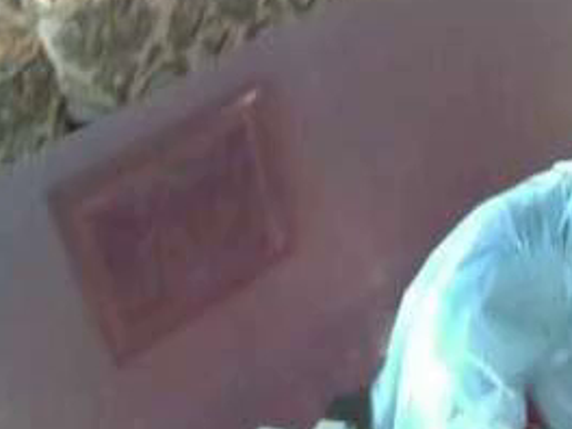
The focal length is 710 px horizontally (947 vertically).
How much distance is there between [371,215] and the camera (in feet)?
2.306

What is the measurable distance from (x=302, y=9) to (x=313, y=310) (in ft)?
2.472

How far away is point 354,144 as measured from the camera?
30.70 inches

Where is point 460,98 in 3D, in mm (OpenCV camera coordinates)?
(202, -101, 797)

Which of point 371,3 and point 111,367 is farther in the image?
point 371,3

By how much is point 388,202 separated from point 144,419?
11.01 inches

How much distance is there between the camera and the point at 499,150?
0.730 metres

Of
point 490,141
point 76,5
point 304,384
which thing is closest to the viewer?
point 304,384

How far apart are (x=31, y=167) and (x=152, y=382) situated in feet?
1.087

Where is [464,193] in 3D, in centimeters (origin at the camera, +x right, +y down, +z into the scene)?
(18.0, -1.6, 69.5)

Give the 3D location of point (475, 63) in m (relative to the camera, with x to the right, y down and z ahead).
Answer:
(0.230, -0.138, 0.833)

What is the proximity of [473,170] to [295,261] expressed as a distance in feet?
0.653

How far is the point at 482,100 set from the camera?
785 mm

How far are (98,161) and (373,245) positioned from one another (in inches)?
13.98

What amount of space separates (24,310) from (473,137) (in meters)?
0.472

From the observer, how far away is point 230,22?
127.6cm

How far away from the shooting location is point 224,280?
68.8 cm

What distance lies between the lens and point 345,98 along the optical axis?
0.840 m

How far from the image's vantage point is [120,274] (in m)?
0.723

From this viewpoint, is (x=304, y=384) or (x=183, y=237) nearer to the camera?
(x=304, y=384)

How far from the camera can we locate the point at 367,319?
0.620 m

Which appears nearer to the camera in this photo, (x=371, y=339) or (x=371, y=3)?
(x=371, y=339)

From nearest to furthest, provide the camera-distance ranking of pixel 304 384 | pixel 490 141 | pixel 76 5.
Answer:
pixel 304 384 → pixel 490 141 → pixel 76 5
